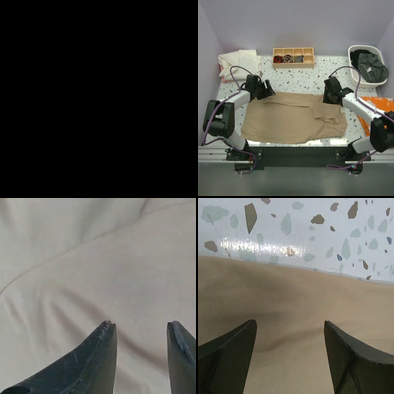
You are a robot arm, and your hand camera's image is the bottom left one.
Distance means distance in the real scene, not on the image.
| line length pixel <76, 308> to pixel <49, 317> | 0.8 inches. |
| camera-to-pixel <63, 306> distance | 9.2 inches. |
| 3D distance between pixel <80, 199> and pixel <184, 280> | 3.3 inches. |
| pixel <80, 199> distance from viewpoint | 8.3 inches. |
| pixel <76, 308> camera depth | 9.1 inches. |
